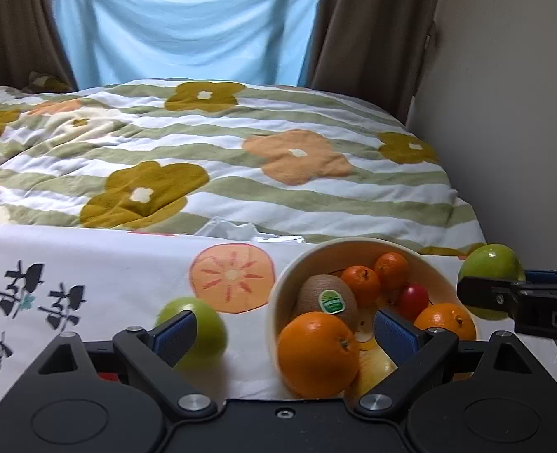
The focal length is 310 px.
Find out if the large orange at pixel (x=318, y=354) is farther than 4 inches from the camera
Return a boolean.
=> True
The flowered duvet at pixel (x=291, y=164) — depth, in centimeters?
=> 76.7 centimeters.
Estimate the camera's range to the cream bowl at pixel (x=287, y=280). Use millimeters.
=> 252 millimeters.
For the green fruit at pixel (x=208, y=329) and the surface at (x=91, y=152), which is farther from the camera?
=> The surface at (x=91, y=152).
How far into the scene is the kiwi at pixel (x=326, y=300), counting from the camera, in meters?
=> 0.230 meters.
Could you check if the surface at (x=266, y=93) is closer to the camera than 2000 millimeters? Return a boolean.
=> True
